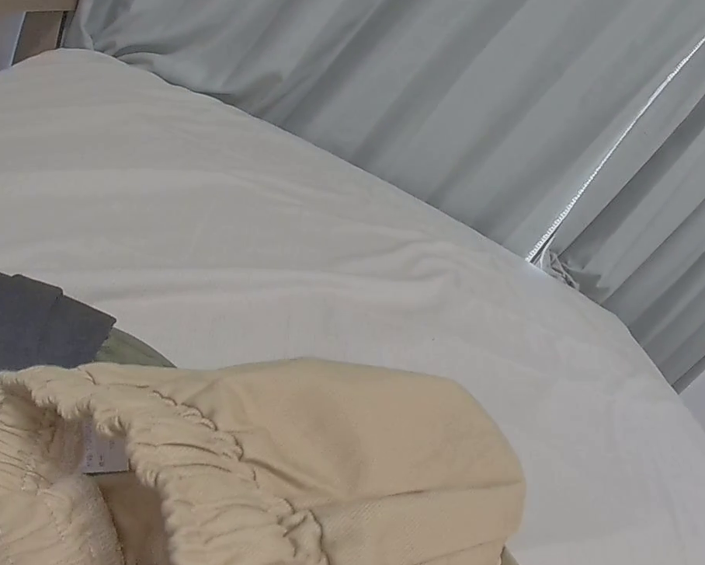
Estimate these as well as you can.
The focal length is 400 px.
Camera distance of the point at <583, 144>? 107.6 centimetres
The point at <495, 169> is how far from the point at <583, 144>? 27.8 centimetres
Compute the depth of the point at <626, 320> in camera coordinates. 148.7 centimetres
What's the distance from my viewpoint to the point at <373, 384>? 13.5 centimetres
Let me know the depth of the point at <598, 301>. 139.8 centimetres
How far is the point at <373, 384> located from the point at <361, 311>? 31.1 centimetres
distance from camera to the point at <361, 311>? 44.7 centimetres
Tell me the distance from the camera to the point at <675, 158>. 104.9 centimetres
